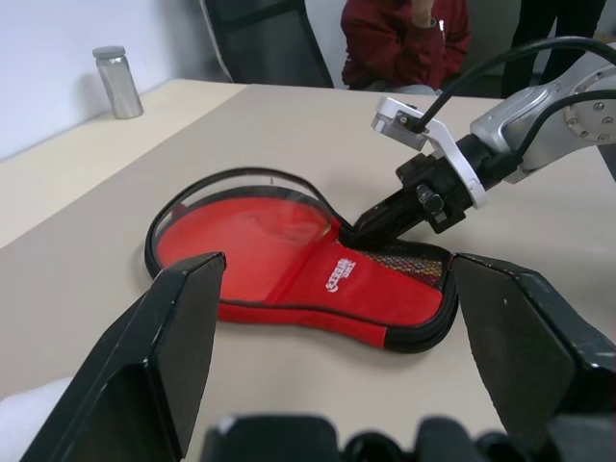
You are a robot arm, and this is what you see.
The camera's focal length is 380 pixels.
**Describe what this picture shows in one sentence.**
A robot arm reaches down to a red and black paddle-shaped case with a clear window on a pale table, with the camera's own dark gripper fingers in the foreground and people in the background.

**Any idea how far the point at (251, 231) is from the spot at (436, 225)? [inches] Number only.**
6.8

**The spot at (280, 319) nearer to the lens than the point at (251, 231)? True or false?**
True

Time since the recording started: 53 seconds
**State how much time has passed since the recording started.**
53 seconds

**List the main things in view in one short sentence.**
In view are a red and black case, a robot arm with black cables, dark gripper fingers, a pale table, a small container with a grey lid, a dark chair and parts of people.

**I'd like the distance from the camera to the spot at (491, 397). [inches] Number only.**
3.2

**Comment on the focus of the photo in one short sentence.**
The case in the middle is fairly clear, while the dark parts along the bottom edge are blurry.

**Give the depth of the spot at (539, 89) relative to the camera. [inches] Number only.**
11.3

